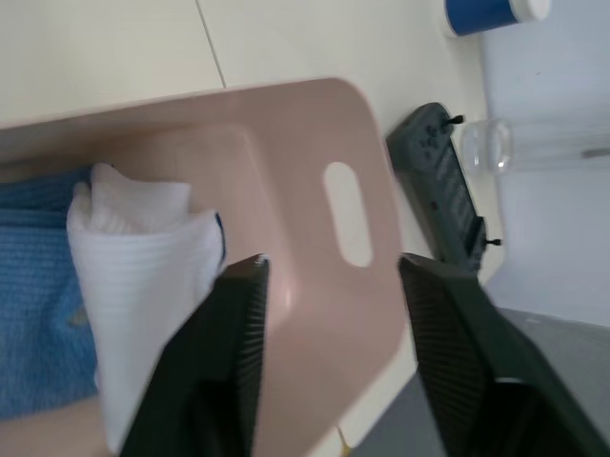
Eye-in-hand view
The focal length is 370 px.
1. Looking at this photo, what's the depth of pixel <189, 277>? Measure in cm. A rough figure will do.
16 cm.
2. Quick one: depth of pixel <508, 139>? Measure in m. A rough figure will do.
0.45 m.
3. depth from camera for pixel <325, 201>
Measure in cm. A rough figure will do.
25 cm.
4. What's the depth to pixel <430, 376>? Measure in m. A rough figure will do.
0.08 m.
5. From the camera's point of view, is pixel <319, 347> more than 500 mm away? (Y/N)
N.
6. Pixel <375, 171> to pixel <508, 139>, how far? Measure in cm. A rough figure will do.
33 cm.
